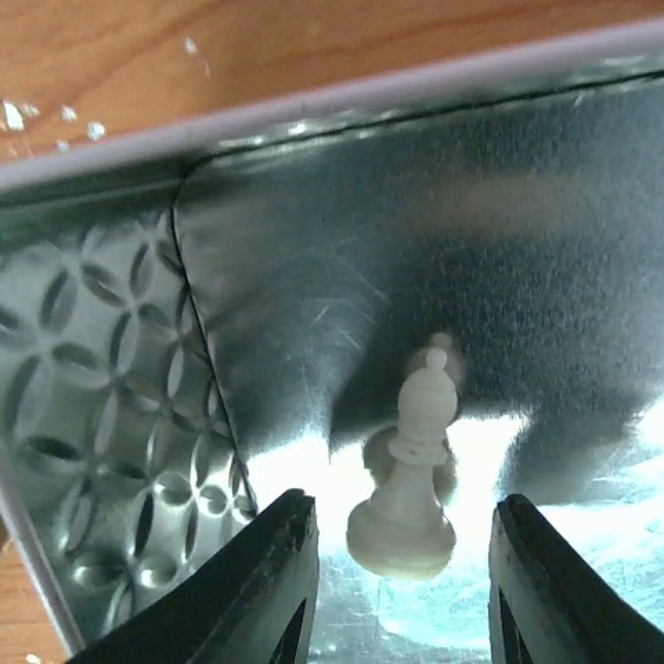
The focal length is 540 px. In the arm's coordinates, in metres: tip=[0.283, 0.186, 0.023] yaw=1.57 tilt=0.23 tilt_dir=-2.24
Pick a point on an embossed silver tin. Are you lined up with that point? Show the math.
Embossed silver tin: at (201, 298)
Going straight down, the gripper lands at: (410, 513)
Error right in the picture ≈ -0.040 m
Error up in the picture ≈ 0.036 m
Picture right, in the arm's axes = (cos(yaw), sin(yaw)) = (cos(1.57), sin(1.57)) = (0.001, 1.000)
Picture up, in the arm's axes = (-sin(yaw), cos(yaw)) = (-1.000, 0.001)
Move = error right × picture right + error up × picture up = -0.040 × (0.001, 1.000) + 0.036 × (-1.000, 0.001) = (-0.036, -0.040) m
Target = tip + move = (0.283, 0.186) + (-0.036, -0.040) = (0.247, 0.146) m
Distance to move = √((-0.036)² + (-0.040)²) = 0.054 m
Lined up (within 0.02 m)? 0.054 ≥ 0.02, so no
